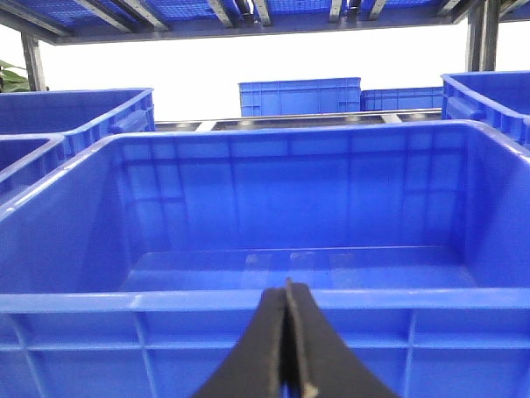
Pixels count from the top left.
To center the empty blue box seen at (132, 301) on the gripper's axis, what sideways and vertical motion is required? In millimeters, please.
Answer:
You'd move 74 millimeters left and 50 millimeters down.
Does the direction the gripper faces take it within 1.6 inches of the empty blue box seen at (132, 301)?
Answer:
No
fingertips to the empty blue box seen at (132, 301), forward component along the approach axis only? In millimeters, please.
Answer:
Roughly 85 millimeters ahead of the tips.
